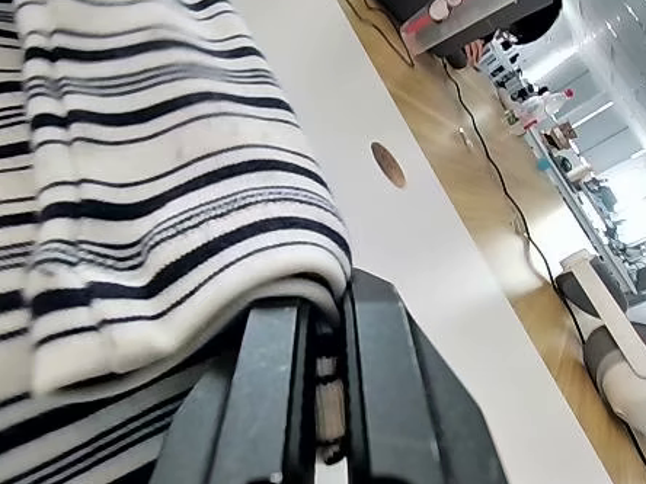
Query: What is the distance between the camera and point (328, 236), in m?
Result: About 0.086 meters.
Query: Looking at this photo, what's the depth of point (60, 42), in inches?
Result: About 4.3 inches.
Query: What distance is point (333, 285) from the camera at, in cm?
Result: About 8.1 centimeters.
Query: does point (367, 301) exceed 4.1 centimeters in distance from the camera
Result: Yep.
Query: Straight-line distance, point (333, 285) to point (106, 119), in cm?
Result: About 6.3 centimeters.
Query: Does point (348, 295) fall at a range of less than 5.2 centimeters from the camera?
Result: Nope.
